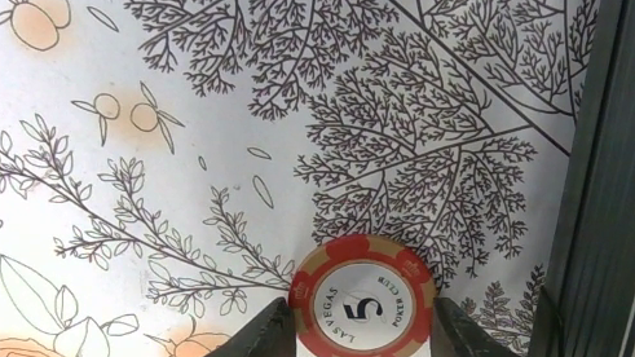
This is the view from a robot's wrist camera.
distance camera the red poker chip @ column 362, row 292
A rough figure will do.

149 mm

